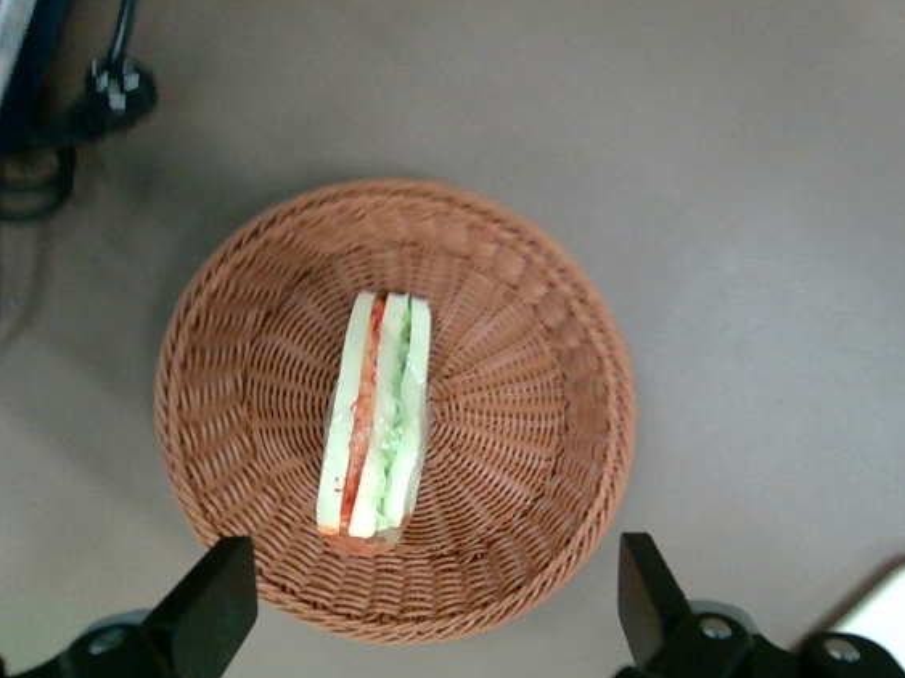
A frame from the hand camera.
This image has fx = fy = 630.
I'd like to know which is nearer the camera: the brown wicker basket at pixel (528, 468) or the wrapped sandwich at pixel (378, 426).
wrapped sandwich
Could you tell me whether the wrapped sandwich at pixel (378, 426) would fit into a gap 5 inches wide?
Yep
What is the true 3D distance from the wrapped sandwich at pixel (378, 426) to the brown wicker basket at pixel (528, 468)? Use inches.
5.1
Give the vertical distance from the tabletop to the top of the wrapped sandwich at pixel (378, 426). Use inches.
5.2
